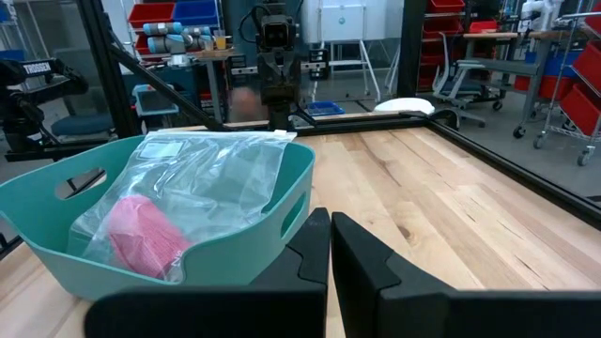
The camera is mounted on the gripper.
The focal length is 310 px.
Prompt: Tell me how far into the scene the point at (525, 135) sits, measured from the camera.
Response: 299.5 centimeters from the camera.

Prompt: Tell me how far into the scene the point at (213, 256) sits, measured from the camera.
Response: 20.1 centimeters from the camera.

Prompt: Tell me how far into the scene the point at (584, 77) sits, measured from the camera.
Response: 238.0 centimeters from the camera.

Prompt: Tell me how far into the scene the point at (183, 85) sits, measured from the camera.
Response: 237.9 centimeters from the camera.

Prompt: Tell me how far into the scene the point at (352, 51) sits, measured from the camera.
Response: 492.8 centimeters from the camera.

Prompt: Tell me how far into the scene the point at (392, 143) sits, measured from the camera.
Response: 66.2 centimeters from the camera.

